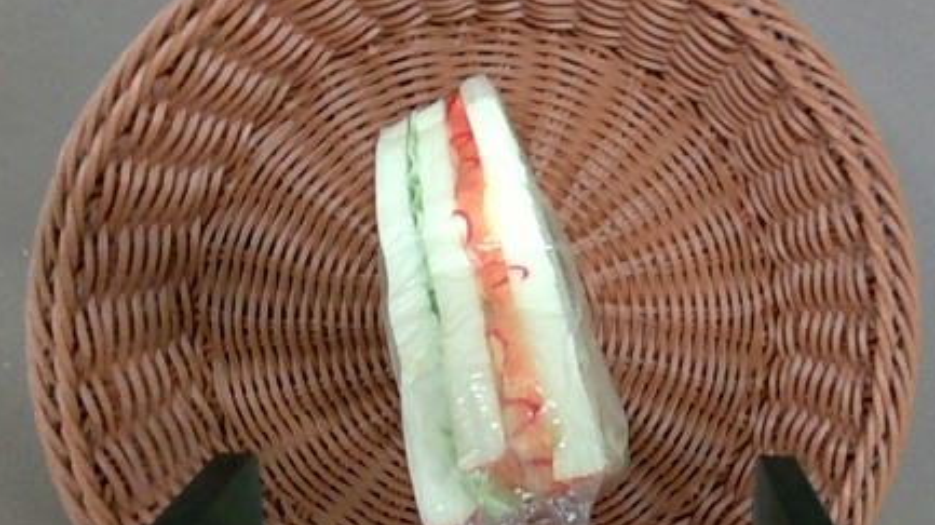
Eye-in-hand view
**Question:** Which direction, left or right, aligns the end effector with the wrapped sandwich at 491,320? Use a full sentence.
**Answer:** Relative to my fingers, the wrapped sandwich at 491,320 is on my left.

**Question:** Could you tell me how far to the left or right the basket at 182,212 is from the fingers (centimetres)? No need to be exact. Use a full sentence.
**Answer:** Measured left/right from the fingertips, the basket at 182,212 sits 13 centimetres to the left.

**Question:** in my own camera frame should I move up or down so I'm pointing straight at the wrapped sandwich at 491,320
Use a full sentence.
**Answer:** To aim directly at the wrapped sandwich at 491,320, the end effector must shift, in its own camera frame, up.

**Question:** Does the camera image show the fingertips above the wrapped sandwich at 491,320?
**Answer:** No.

